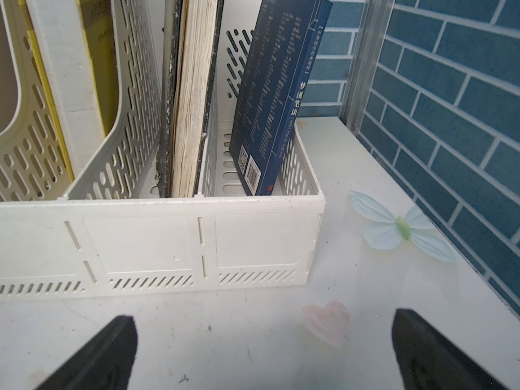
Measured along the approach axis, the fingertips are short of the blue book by 0.19 m.
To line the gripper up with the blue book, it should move 0.03 m to the right and 0.09 m up.
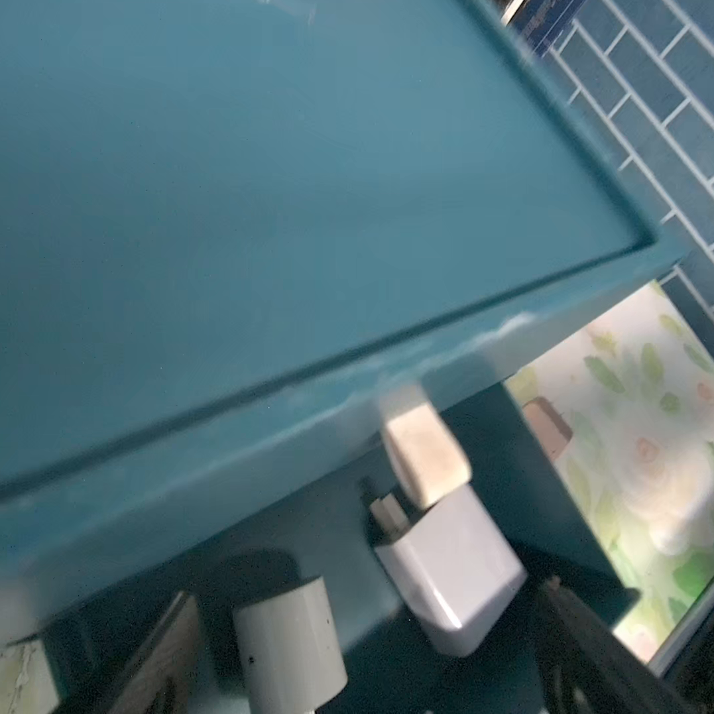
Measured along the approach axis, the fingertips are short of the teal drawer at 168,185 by 0.02 m.
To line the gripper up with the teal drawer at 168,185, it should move 0.03 m to the left and 0.08 m up.
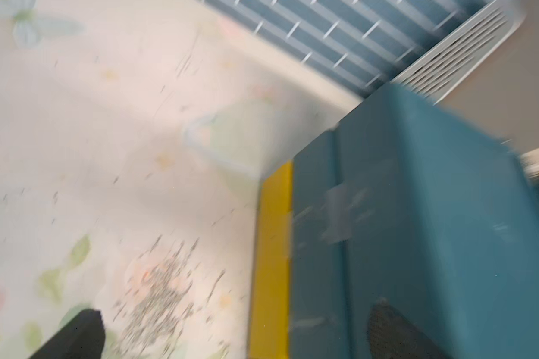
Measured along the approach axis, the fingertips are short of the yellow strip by 0.17 m.
